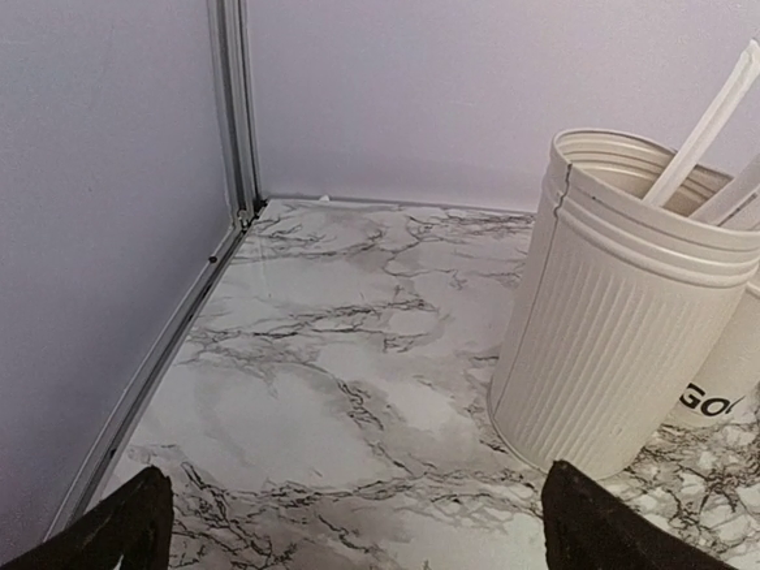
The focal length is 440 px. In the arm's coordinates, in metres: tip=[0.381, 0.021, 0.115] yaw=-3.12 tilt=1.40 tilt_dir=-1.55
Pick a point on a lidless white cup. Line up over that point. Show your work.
Lidless white cup: at (631, 290)
Where the gripper would land: below the picture
Error right in the picture ≈ 0.099 m
Error up in the picture ≈ 0.061 m
Picture right, in the arm's axes = (cos(yaw), sin(yaw)) = (cos(-3.12), sin(-3.12)) = (-1.000, -0.022)
Picture up, in the arm's axes = (-sin(yaw), cos(yaw)) = (0.022, -1.000)
Move = error right * picture right + error up * picture up = 0.099 * (-1.000, -0.022) + 0.061 * (0.022, -1.000) = (-0.098, -0.063) m
Goal = tip + move = (0.381, 0.021) + (-0.098, -0.063) = (0.283, -0.042) m
Length of the move = sqrt((-0.098)^2 + (-0.063)^2) = 0.117 m
Lined up before moving (within 0.02 m)? 0.117 >= 0.02, so no
